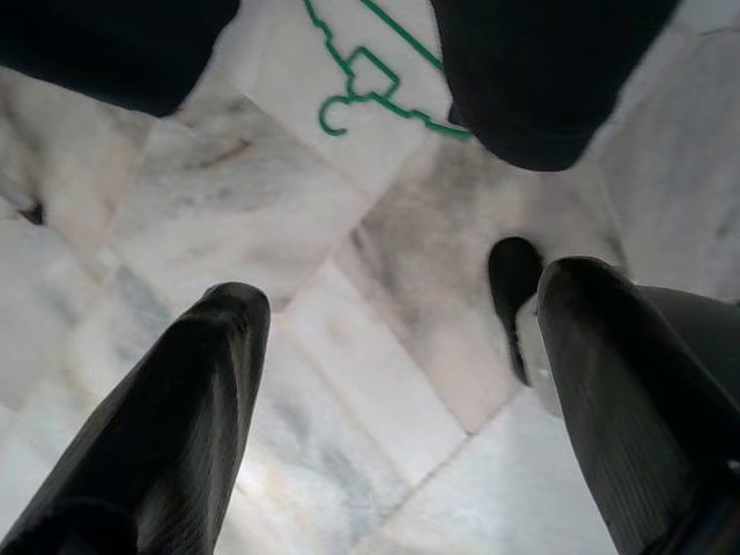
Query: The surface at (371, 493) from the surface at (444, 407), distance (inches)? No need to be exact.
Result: Around 7 in, point to point.
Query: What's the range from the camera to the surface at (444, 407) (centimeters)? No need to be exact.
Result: Around 61 cm.
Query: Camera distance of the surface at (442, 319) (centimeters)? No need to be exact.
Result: It's roughly 60 cm from the lens.
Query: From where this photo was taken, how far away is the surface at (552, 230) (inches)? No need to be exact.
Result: About 22 in from the camera.
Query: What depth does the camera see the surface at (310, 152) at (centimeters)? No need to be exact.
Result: Approximately 61 cm.
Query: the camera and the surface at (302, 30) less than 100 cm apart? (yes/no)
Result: yes
